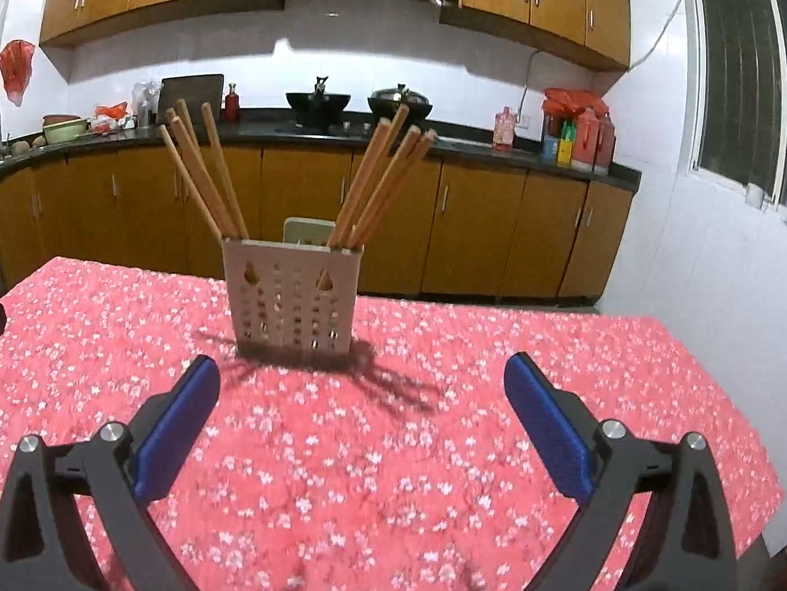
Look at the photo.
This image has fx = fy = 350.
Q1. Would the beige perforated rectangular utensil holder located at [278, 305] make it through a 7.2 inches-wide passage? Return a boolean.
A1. true

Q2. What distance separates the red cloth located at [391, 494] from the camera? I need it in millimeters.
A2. 231

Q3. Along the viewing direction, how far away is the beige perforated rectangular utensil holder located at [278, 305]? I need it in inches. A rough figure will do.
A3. 13

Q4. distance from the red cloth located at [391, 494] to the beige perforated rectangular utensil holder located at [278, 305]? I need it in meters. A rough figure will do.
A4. 0.21

